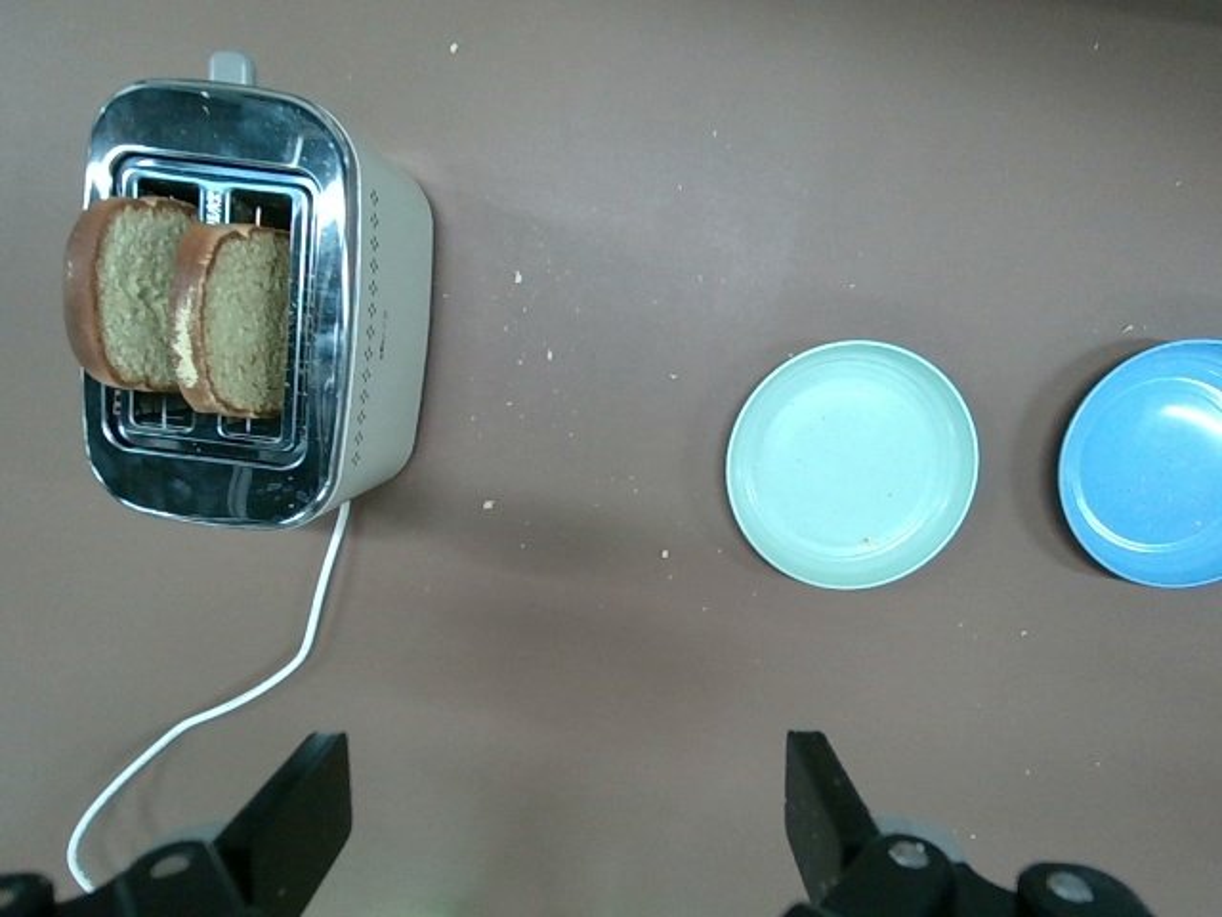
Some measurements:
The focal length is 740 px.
- Any idea how wide the pale green plate at pixel x=850, y=463 is? I need it in inches.
- 7.8 inches
- Which one is closer up, the toaster or the blue plate at pixel x=1154, y=465?
- the toaster
- What is the distance between the camera and the pale green plate at pixel x=850, y=463? I need it in inches.
- 23.3 inches
